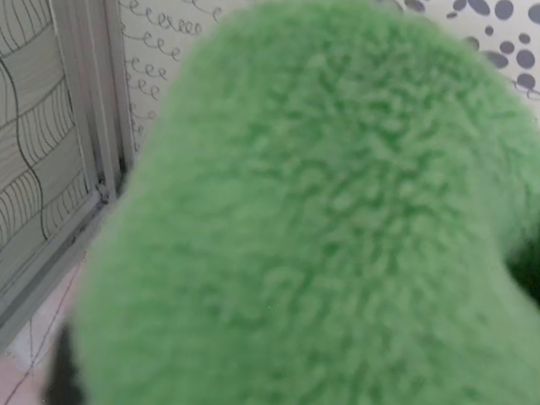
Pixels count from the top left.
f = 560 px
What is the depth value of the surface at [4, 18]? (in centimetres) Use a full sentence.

The camera is separated from the surface at [4, 18] by 44.6 centimetres.

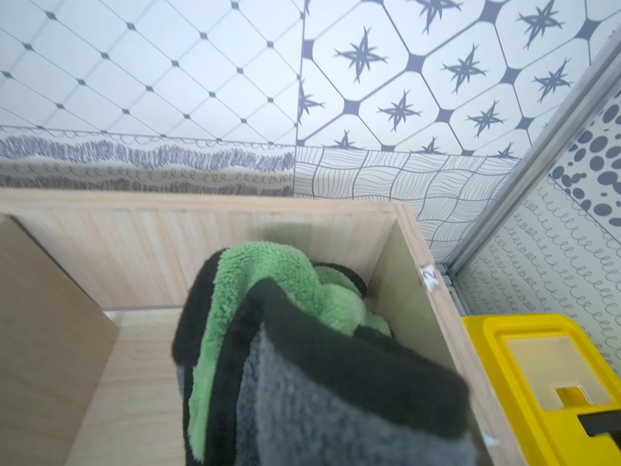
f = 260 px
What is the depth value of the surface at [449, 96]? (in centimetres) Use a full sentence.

The camera is separated from the surface at [449, 96] by 33.7 centimetres.

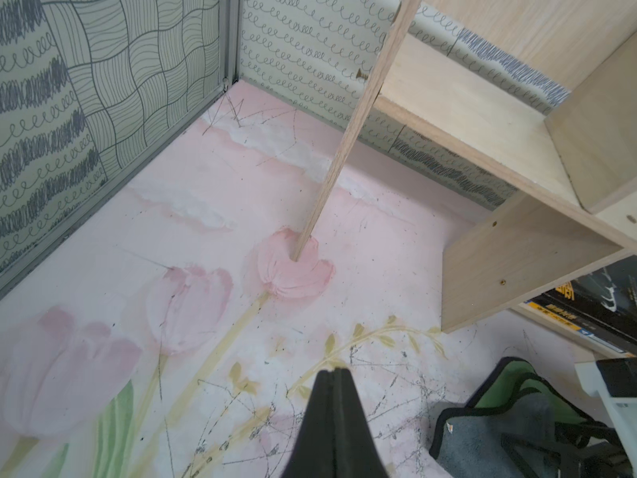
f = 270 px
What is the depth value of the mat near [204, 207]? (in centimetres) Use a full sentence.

The camera is separated from the mat near [204, 207] by 39.3 centimetres.

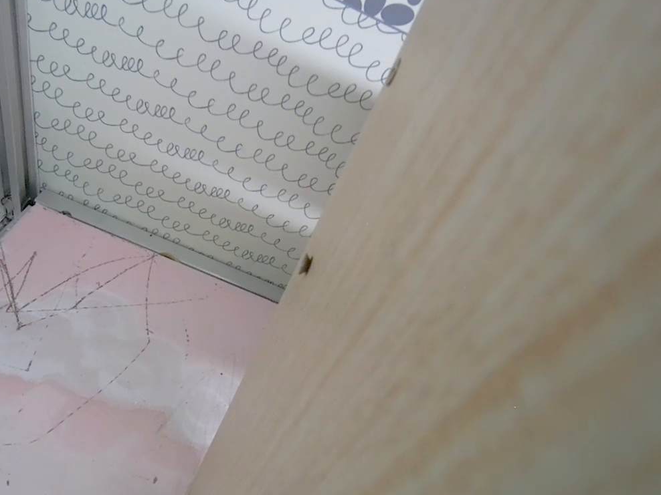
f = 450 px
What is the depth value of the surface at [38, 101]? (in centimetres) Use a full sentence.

The camera is separated from the surface at [38, 101] by 41.7 centimetres.

